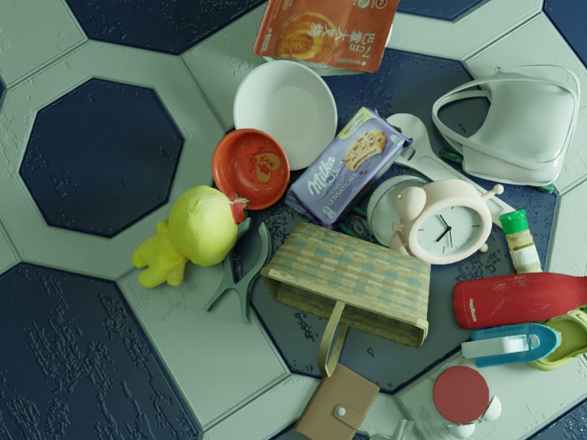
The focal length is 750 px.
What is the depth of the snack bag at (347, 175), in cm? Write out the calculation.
Edge pixels: (387, 121), (303, 214)
Real size parallel to the image plane ≈ 19.6 cm
Size in the image = √((387 − 303)² + (214 − 121)²) = 125 px
Depth = focal length × real size / size in the image = 750 × 19.6 / 125 = 117.6 cm
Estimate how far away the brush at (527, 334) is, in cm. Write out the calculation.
Edge pixels: (462, 350), (560, 339)
Real size parallel to the image plane ≈ 14.4 cm
Size in the image = √((560 − 462)² + (350 − 339)²) = 99 px
Depth = focal length × real size / size in the image = 750 × 14.4 / 99 = 109.1 cm
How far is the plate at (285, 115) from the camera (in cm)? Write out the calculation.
Edge pixels: (244, 78), (330, 142)
Real size parallel to the image plane ≈ 17.3 cm
Size in the image = √((330 − 244)² + (142 − 78)²) = 107 px
Depth = focal length × real size / size in the image = 750 × 17.3 / 107 = 121.3 cm
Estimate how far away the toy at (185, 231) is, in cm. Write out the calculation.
Edge pixels: (223, 193), (146, 287)
Real size parallel to the image plane ≈ 18.9 cm
Size in the image = √((223 − 146)² + (287 − 193)²) = 122 px
Depth = focal length × real size / size in the image = 750 × 18.9 / 122 = 116.2 cm
